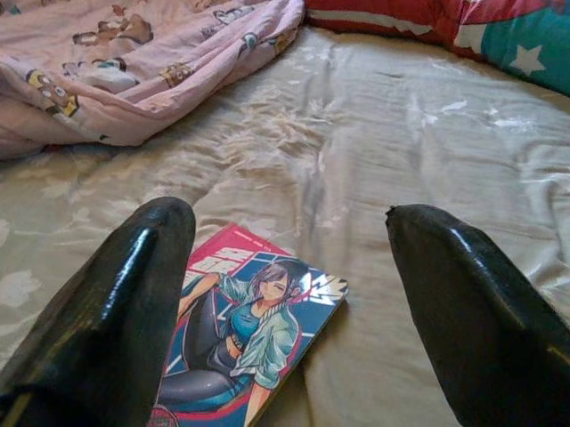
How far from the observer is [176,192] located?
16.78 inches

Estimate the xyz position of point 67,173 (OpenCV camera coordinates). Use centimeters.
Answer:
(-26.7, -4.8, 43.9)

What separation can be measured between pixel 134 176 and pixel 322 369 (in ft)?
1.055

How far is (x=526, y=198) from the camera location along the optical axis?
1.476ft

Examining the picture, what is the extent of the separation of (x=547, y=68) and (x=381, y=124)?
1.159ft

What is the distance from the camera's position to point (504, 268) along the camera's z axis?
6.5 centimetres

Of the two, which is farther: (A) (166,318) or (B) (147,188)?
(B) (147,188)

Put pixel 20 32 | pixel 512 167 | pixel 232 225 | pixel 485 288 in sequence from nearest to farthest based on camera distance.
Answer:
pixel 485 288 < pixel 232 225 < pixel 512 167 < pixel 20 32

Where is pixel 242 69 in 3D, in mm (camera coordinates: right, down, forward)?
(-73, -260, 652)

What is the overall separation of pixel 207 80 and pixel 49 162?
0.833 ft

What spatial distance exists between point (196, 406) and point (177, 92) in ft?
1.430

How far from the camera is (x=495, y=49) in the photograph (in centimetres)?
70.8

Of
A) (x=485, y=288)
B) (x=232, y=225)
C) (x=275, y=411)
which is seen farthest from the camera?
(x=232, y=225)

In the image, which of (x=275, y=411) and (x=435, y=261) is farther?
(x=275, y=411)

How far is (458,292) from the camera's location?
2.72 inches

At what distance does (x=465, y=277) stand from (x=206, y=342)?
24.0 cm

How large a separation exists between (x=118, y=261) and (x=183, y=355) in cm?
22.4

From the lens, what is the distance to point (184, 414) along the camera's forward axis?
9.08 inches

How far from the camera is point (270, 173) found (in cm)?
46.0

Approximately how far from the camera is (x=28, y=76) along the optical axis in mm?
424

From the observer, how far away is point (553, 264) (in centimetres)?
36.5

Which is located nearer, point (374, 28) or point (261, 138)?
point (261, 138)

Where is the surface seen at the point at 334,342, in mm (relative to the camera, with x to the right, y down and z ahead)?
(42, 106, 285)
